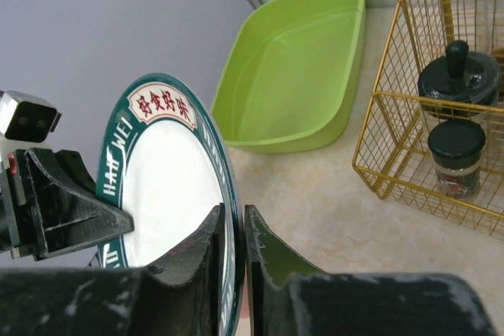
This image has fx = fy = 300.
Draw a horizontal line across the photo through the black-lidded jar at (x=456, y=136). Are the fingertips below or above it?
Below

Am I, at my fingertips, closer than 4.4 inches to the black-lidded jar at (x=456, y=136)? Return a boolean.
False

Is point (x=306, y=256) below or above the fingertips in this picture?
Below

